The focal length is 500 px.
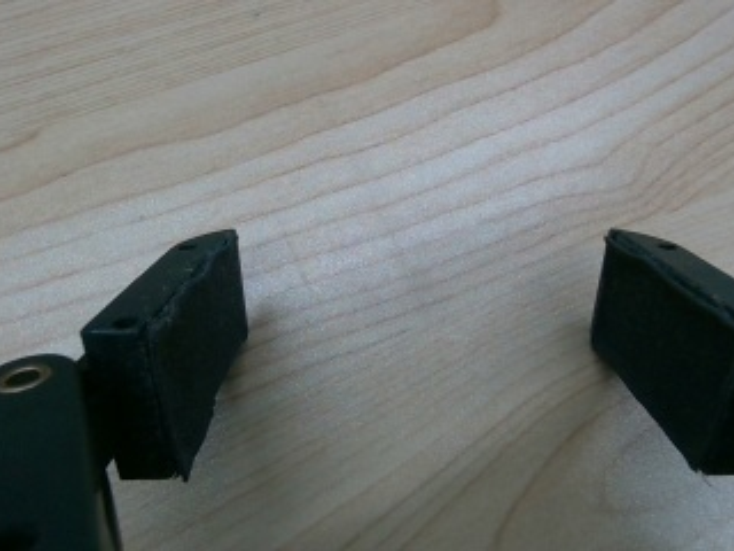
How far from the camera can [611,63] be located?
0.438ft

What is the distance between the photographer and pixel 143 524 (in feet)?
0.29

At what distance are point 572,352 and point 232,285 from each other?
0.223ft

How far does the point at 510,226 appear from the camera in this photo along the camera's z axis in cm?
11.3

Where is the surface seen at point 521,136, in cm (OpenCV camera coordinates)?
(3.9, -3.5, 12.3)

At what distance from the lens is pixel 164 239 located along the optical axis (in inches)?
4.45

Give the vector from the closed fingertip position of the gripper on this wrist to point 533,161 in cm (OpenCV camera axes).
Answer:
(3.1, -2.3, 1.3)

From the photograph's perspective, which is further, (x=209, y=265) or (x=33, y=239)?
(x=33, y=239)

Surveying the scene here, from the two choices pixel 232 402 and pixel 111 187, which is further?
pixel 111 187

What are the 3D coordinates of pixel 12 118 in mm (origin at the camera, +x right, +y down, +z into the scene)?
(-89, -40, 129)

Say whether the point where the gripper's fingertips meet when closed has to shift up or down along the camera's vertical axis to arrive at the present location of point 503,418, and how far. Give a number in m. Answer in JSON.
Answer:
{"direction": "down", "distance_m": 0.032}

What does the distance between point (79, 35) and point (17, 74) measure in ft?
0.06

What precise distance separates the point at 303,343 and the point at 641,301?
0.06 m

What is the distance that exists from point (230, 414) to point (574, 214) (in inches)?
3.41

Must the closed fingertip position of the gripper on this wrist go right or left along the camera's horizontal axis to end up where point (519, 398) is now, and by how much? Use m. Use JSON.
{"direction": "right", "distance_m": 0.021}

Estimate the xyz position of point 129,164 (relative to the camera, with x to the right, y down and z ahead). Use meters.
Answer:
(-0.057, -0.027, 0.122)

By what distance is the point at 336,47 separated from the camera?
0.14 meters

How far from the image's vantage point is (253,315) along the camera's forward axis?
10.5 cm

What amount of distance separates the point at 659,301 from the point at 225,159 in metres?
0.10

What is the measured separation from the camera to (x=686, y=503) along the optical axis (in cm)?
8.8

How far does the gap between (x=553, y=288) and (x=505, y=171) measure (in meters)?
0.03

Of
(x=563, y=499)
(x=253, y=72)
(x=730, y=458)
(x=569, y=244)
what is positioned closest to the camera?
(x=730, y=458)

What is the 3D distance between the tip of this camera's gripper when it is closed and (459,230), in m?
0.01

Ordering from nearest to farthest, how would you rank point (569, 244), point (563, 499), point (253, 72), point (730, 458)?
point (730, 458) < point (563, 499) < point (569, 244) < point (253, 72)

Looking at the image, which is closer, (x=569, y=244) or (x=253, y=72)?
(x=569, y=244)

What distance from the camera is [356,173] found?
0.392 ft

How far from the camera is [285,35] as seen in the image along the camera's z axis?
14.0 cm
